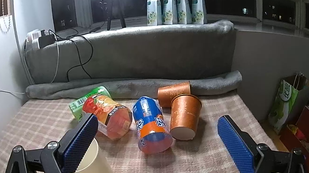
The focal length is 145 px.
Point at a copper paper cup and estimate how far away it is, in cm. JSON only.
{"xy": [185, 116], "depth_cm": 26.9}
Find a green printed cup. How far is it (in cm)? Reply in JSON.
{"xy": [78, 106], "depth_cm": 32.2}
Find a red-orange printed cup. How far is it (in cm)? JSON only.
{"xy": [111, 120], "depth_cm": 26.0}
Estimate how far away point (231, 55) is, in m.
0.426
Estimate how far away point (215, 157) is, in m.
0.225
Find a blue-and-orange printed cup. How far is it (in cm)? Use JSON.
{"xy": [152, 127], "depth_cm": 24.0}
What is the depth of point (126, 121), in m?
0.300
